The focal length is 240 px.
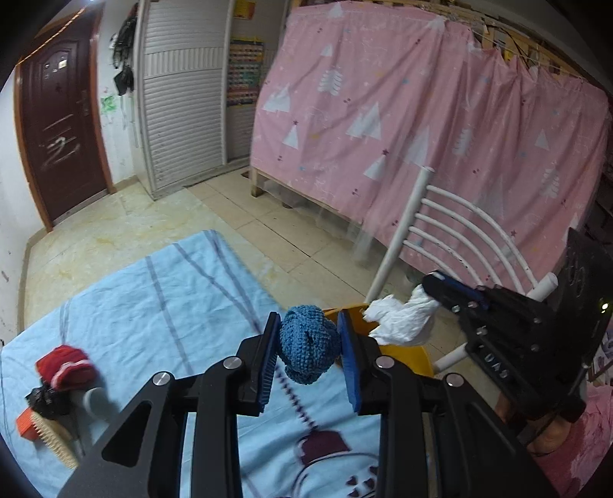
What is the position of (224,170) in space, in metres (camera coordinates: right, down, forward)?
(-0.788, -0.862, 2.013)

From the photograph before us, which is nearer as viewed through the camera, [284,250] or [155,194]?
[284,250]

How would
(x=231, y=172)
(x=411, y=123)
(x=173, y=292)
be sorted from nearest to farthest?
(x=173, y=292), (x=411, y=123), (x=231, y=172)

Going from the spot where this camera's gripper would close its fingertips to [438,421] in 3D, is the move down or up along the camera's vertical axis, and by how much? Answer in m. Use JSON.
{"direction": "down", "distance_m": 0.018}

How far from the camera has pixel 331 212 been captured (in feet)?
4.542

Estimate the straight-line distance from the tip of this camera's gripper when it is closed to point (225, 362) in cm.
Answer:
6.1

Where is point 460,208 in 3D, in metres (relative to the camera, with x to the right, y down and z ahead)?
(0.695, -0.239, 0.891)

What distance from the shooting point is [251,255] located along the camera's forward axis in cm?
134.5

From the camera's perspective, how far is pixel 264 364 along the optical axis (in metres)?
0.081

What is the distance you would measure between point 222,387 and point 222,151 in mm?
2228

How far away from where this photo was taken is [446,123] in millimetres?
783

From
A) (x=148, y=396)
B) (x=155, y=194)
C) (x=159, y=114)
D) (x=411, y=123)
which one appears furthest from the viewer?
(x=155, y=194)

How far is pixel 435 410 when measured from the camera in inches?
2.37

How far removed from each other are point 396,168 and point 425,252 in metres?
0.733

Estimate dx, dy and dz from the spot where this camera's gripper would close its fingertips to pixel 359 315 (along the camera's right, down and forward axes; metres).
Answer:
(0.095, 0.064, 0.286)

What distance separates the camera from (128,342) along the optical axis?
0.189m

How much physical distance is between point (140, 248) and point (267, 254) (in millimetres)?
868

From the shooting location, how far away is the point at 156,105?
1152mm

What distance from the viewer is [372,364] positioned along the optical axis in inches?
3.09

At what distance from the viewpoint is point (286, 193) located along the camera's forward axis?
164.5cm

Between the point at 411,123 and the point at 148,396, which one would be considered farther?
the point at 411,123

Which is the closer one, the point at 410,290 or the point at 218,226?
the point at 410,290

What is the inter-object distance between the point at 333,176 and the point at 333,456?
4.223ft

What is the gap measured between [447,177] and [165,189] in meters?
2.007

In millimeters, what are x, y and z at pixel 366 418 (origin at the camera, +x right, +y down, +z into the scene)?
(54, 146, 178)

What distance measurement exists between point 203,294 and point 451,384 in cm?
25.1

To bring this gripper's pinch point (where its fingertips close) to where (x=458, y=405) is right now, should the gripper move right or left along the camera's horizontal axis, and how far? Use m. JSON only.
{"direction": "right", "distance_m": 0.047}
